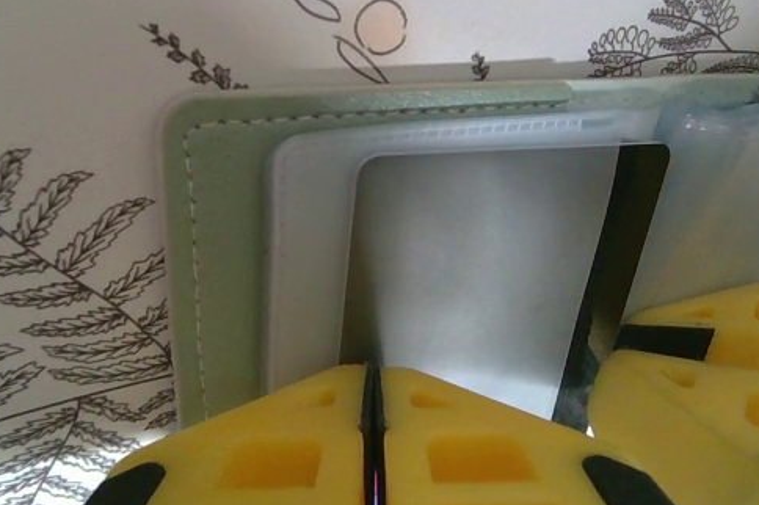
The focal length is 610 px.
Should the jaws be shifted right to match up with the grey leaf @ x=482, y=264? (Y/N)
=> Y
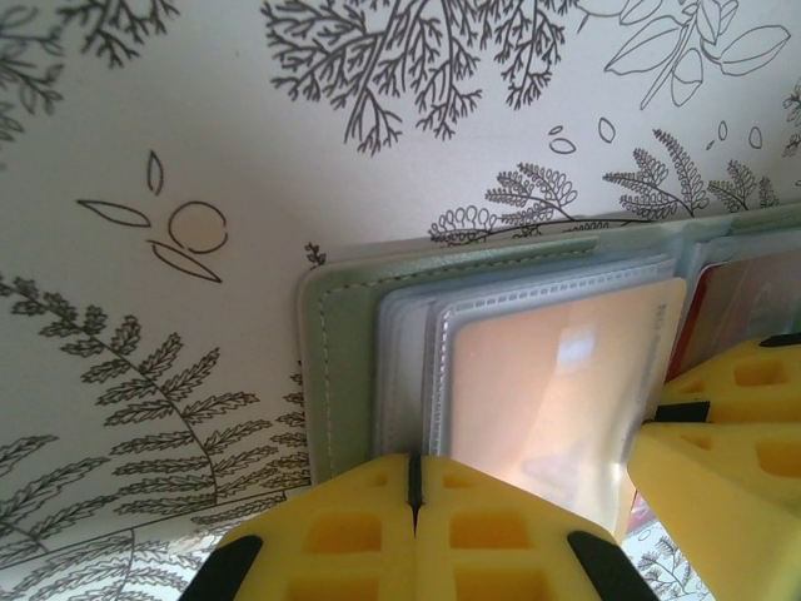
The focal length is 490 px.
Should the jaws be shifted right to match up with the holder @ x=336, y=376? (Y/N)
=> N
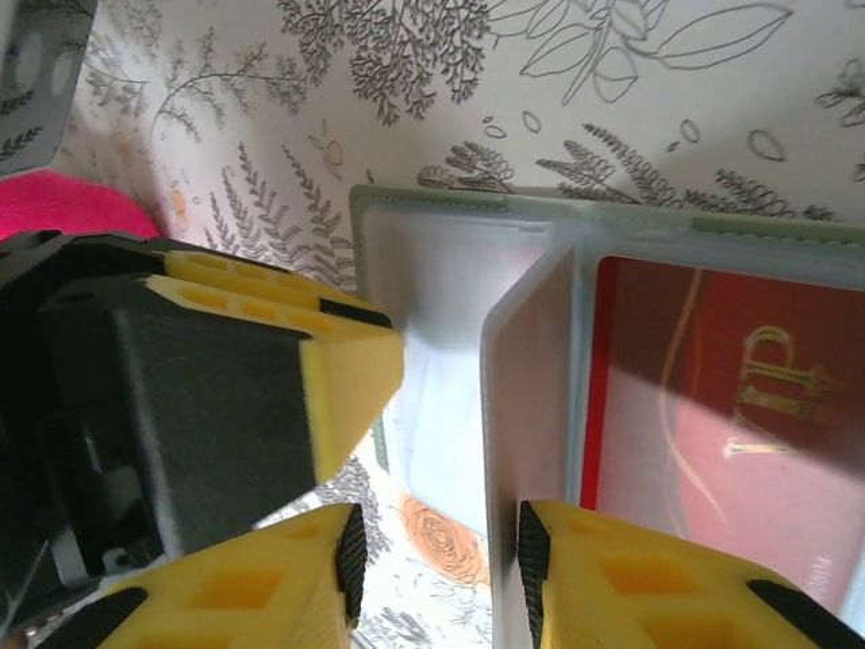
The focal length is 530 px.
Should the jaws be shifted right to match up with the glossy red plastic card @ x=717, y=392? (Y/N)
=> Y
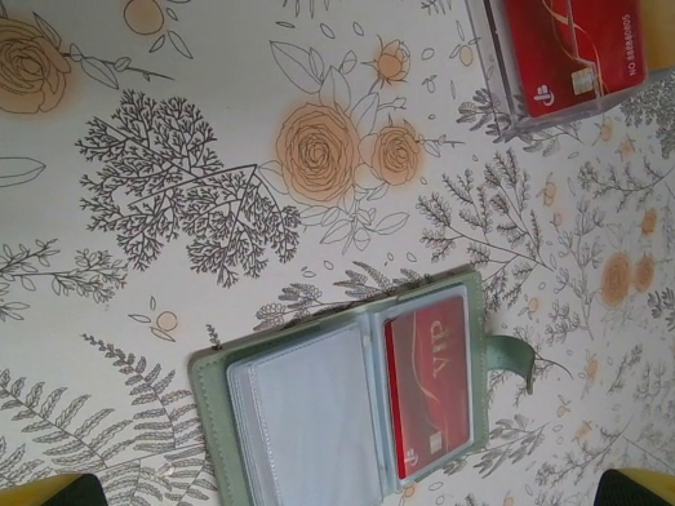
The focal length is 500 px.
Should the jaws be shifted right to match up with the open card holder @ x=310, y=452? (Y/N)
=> N
